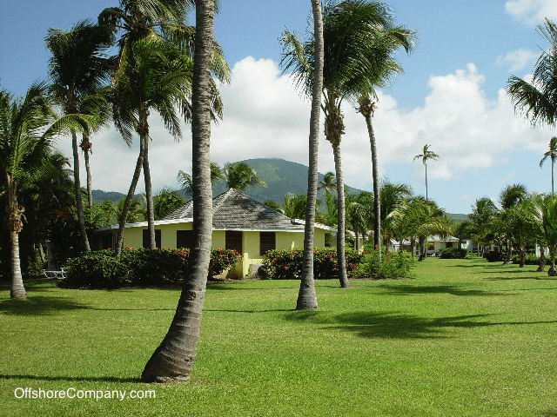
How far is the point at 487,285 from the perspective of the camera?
1822 centimetres

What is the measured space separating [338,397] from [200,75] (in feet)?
14.6

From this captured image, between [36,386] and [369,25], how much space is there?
43.6 ft

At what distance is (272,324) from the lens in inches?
414

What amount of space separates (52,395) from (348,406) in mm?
3361

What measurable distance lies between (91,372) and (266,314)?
6.00 metres

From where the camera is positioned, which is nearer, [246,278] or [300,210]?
[246,278]

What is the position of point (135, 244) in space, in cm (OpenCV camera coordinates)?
(-705, 178, 2320)

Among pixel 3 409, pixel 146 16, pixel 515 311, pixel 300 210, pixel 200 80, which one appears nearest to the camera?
pixel 3 409

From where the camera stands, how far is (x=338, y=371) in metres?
6.41

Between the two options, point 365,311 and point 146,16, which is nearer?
point 365,311

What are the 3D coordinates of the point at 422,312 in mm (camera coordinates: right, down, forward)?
(3505, 2531, 11461)

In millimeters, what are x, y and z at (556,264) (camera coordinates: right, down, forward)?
(21622, 4365, 36625)

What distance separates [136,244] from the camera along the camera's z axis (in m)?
23.2

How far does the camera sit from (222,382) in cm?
591

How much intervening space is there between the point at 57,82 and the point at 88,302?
9687 millimetres

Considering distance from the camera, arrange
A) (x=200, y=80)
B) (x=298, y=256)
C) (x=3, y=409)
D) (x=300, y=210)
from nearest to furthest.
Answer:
(x=3, y=409) < (x=200, y=80) < (x=298, y=256) < (x=300, y=210)

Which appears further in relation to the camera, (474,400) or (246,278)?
(246,278)

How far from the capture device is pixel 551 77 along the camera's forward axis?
614 inches

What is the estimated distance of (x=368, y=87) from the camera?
16.1 m

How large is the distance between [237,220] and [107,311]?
12.5 m

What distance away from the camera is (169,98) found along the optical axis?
17797mm

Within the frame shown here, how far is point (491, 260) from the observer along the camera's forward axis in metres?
46.6
